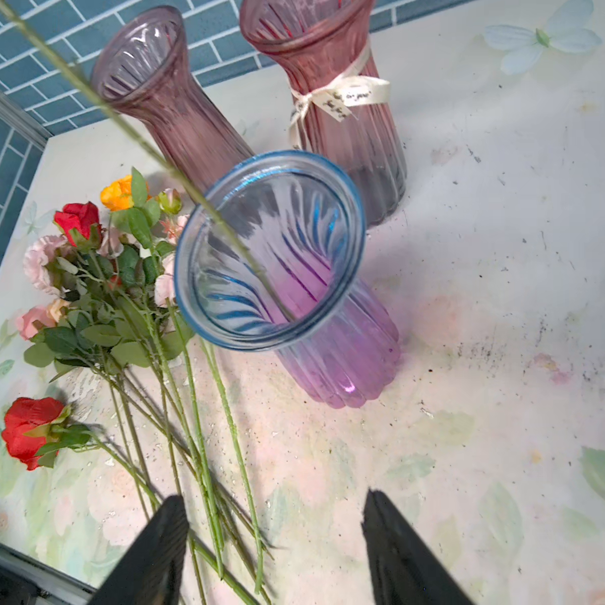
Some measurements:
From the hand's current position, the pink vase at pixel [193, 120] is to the left.
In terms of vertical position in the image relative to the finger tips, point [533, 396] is further up.
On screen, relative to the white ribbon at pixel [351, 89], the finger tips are lower.
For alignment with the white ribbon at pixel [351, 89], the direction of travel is right.
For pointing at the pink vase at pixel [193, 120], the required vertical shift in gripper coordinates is up.
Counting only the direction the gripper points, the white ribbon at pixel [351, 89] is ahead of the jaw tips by 21 centimeters.
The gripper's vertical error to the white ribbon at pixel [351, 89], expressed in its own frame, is 11 centimeters up.
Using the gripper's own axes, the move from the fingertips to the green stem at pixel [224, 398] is 5 centimeters left, 16 centimeters down and 23 centimeters forward.
